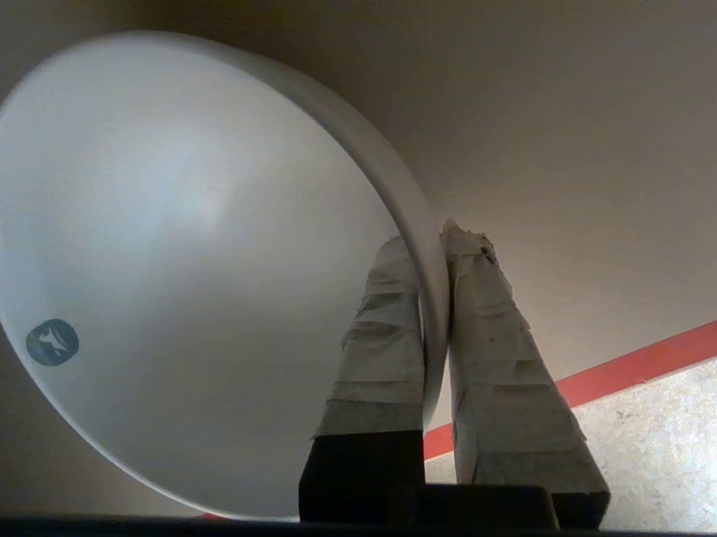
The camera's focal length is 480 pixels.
I'd like to know how much farther the spot at <660, 397> is than the spot at <604, 191> from where the camera is. I need it in cm. roughly 44.6 centimeters
the spot at <426, 65> further than 23 centimeters from cam
Answer yes or no. no
Using depth, how far is the spot at <448, 174> from the spot at <660, 397>? I need it in cm. roughly 58.6 centimeters
Where along the depth axis is the spot at <594, 90>, counting from the camera? I need it in cm. roughly 11.9 centimeters
